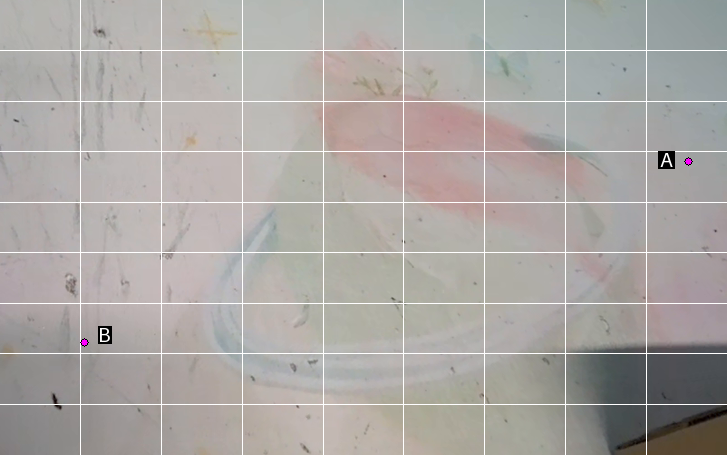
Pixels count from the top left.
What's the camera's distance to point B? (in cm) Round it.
20 cm.
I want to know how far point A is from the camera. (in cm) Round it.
47 cm.
